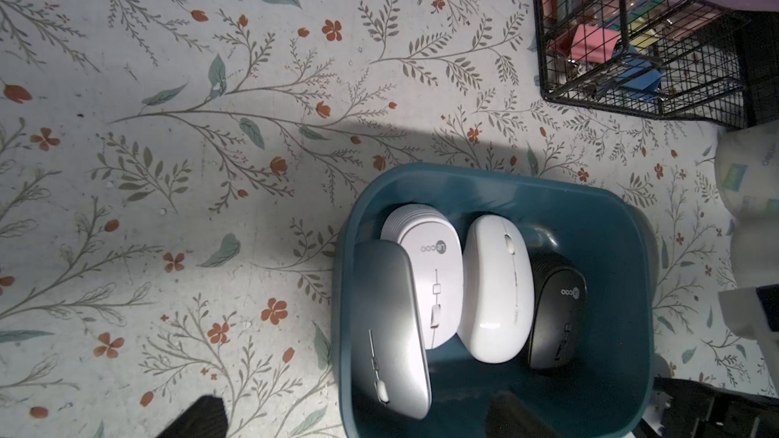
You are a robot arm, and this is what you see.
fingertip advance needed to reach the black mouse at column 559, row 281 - 13.9cm
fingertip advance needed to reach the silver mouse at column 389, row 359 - 6.9cm
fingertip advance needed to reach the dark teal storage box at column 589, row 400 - 9.0cm
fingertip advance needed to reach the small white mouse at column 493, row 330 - 10.7cm
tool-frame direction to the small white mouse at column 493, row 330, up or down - down
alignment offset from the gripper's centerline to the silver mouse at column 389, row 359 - right: 2.3cm, down: 5.5cm
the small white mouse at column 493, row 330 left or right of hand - right
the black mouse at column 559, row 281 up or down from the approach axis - down
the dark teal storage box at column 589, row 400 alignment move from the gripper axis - right: 18.1cm, down: 11.8cm
